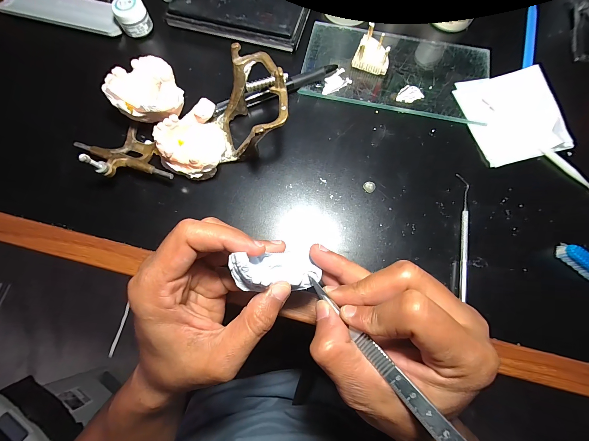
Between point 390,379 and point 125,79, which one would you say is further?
point 125,79

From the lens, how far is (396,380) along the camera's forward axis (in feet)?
0.467

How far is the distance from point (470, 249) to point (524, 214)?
71 mm

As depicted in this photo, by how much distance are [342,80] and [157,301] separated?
0.889ft

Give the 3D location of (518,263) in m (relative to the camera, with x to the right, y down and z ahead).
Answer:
(0.199, 0.038, 0.232)

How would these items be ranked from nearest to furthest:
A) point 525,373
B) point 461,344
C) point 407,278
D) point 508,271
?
1. point 461,344
2. point 407,278
3. point 525,373
4. point 508,271

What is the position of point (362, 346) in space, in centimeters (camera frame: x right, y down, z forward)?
(4.0, 7.4, 15.3)

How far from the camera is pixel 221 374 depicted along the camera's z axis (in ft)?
0.499

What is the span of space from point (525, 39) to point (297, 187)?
320mm

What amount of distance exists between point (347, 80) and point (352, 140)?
0.231 ft

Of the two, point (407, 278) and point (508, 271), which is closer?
point (407, 278)

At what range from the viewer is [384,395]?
143 millimetres

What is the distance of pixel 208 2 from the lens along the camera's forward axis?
0.292 metres

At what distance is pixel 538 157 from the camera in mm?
257

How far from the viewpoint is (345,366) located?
14.2cm

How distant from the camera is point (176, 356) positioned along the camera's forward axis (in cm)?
15.6

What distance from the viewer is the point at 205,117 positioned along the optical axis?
24.8cm

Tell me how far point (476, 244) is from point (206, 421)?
0.411m

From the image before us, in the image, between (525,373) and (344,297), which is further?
(525,373)

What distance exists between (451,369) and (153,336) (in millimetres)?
162

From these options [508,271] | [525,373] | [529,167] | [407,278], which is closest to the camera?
[407,278]

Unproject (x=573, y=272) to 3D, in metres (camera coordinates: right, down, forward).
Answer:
(0.249, 0.047, 0.233)

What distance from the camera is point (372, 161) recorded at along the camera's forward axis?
0.260 metres
